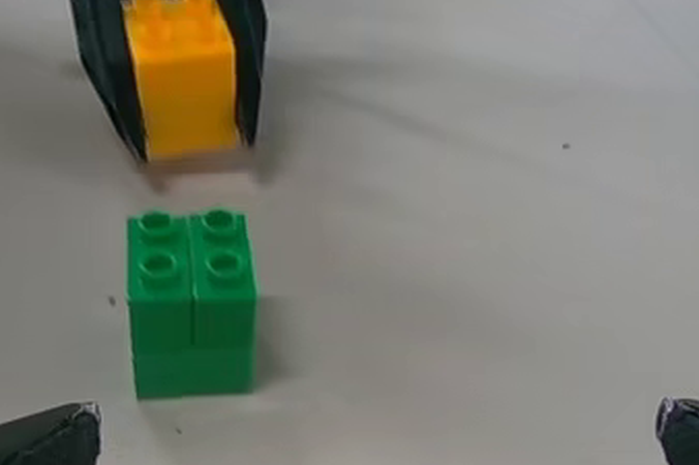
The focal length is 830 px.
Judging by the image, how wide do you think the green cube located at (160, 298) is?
1.5 cm
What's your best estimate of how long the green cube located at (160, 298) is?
3.5 cm
